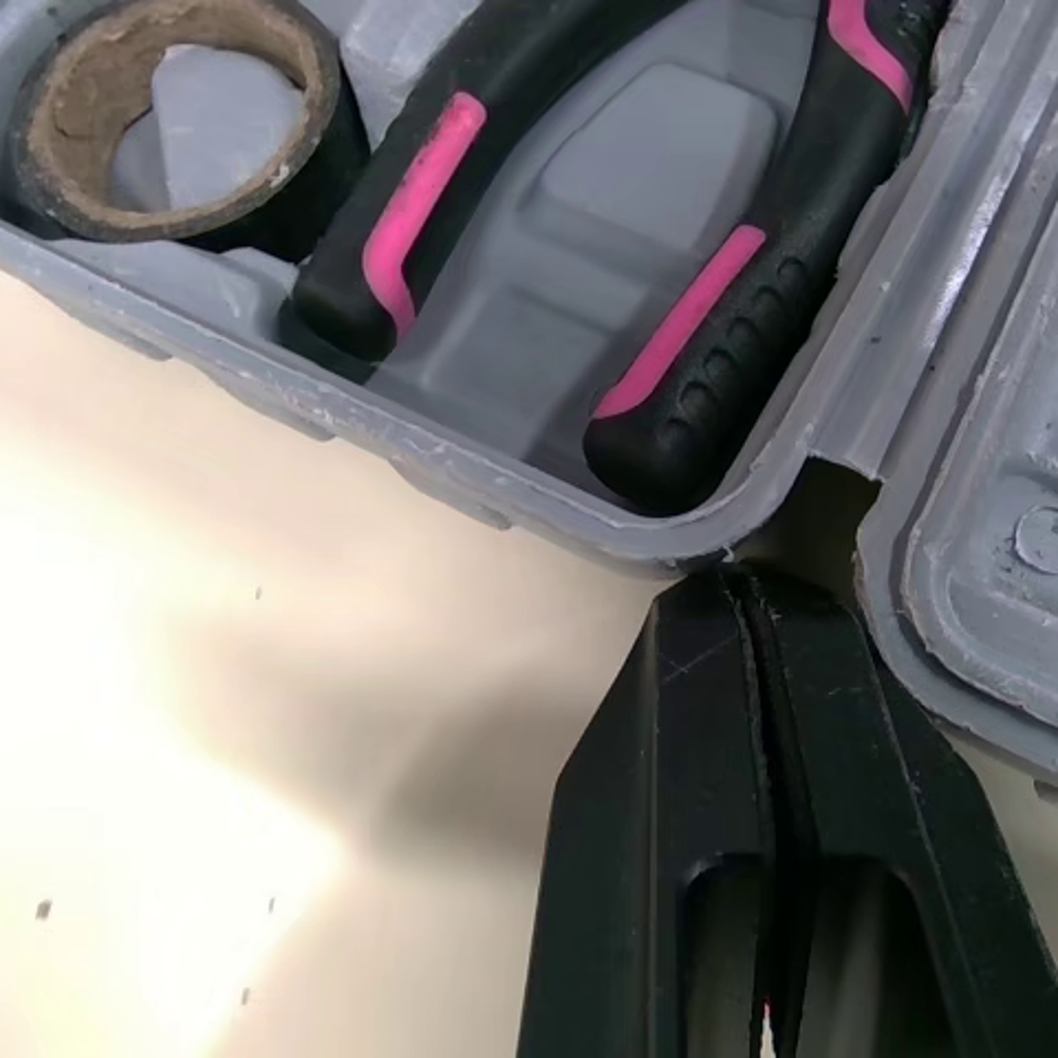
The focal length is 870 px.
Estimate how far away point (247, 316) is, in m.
0.094
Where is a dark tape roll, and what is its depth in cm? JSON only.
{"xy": [82, 98], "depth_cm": 10.8}
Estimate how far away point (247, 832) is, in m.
0.100
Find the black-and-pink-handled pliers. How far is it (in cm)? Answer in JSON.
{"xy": [668, 428], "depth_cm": 8.7}
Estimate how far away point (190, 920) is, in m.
0.097
